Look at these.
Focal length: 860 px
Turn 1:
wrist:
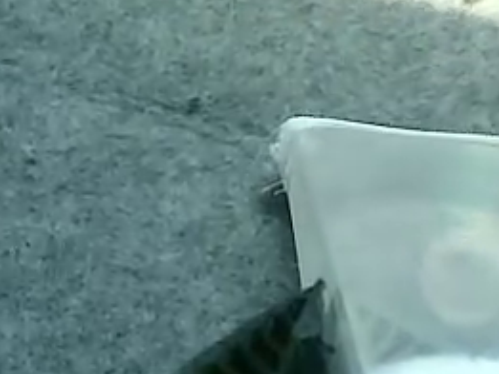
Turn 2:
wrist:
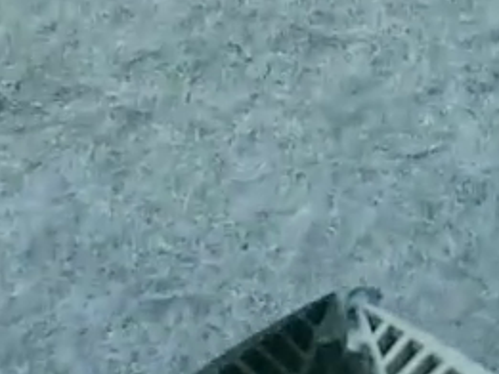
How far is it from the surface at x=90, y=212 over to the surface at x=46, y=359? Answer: 36mm
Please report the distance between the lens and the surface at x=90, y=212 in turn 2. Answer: 220mm
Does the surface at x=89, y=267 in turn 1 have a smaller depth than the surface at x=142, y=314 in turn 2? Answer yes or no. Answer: No
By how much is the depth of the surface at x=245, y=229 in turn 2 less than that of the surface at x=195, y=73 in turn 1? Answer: 121mm
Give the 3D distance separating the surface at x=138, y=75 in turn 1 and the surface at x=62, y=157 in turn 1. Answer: 40mm
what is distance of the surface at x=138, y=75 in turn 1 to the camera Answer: 324mm
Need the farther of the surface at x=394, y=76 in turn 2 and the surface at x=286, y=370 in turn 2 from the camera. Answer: The surface at x=394, y=76 in turn 2
